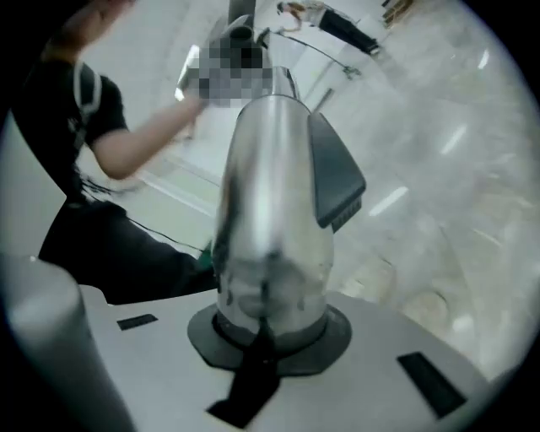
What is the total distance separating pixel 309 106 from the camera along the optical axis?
2.522 meters
